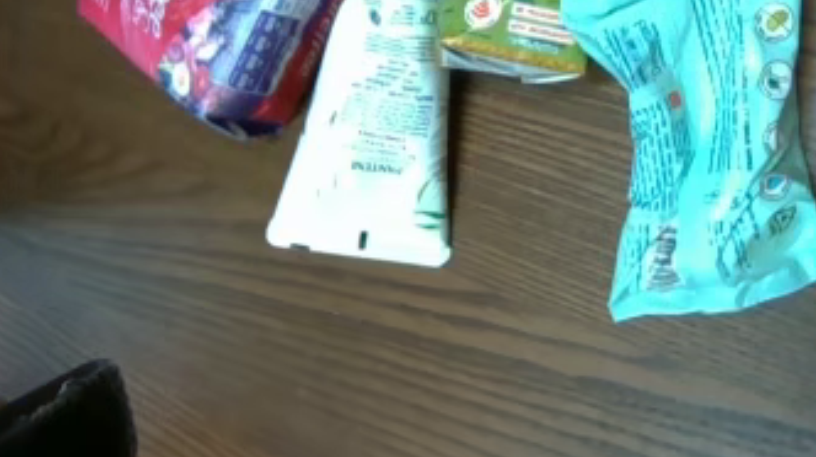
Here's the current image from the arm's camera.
which way to nudge the arm for the packet located at (691,33), left or right
A. right
B. left
A
What's the remaining forward stroke to the packet located at (691,33)?
A. 49.4 centimeters
B. 10.7 centimeters
C. 17.9 centimeters
D. 29.7 centimeters
C
distance gripper fingertips→the cream tube located at (362,202)?
A. 24.6 centimeters
B. 38.0 centimeters
A
